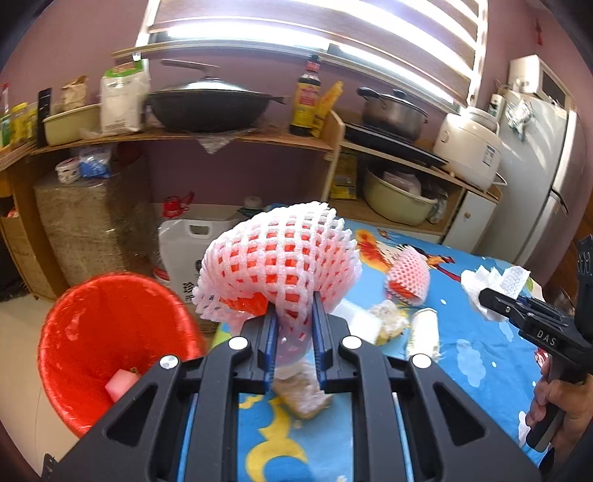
1. between the point at 383,366 and the red bin @ 111,334 which is further from camera
The red bin @ 111,334
2. Roughly how far is the point at 383,366 from the point at 440,179 in the actual scene in inches?
33.9 inches
3. From where this photo was taken, how far away is the point at 433,265 in inches?
19.2 inches
4. Tell me the distance from the camera to the point at 447,171. Use inches.
25.8 inches
